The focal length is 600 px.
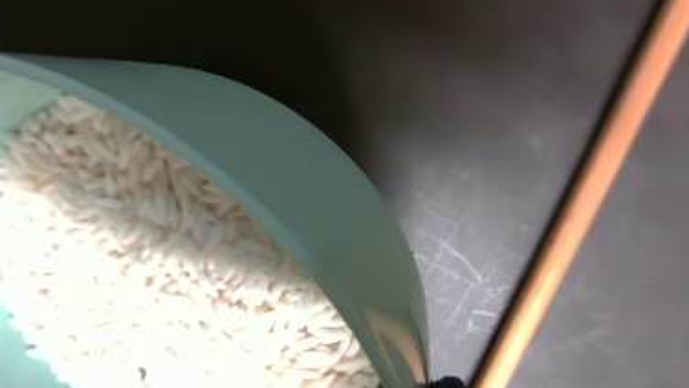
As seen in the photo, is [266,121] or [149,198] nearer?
[266,121]

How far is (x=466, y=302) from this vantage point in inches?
6.23

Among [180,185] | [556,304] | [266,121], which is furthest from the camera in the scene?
[556,304]

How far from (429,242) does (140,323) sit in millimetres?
72

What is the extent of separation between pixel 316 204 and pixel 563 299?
0.094 metres

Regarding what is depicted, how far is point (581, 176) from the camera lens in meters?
0.145

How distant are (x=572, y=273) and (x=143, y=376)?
0.364ft

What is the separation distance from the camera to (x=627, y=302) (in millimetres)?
156

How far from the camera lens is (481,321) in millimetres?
160

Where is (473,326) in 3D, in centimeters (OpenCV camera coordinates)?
(3.6, 3.6, 16.0)

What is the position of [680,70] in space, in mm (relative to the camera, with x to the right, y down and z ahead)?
(81, -30, 136)

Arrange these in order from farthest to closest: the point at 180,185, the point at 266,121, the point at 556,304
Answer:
the point at 556,304
the point at 180,185
the point at 266,121

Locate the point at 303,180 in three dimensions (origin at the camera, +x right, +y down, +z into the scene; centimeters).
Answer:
(-0.6, -0.2, 9.7)

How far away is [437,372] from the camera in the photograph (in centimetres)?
16.5

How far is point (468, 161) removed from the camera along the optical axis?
0.146 m

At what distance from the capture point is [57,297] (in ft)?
0.475

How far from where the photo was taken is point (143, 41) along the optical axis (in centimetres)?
14.2

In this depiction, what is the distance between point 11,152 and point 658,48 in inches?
5.79

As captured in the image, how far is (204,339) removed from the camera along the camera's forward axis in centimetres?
14.0

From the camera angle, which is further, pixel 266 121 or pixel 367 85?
pixel 367 85

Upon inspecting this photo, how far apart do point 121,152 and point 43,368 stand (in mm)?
60

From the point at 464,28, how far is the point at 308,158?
0.055 metres
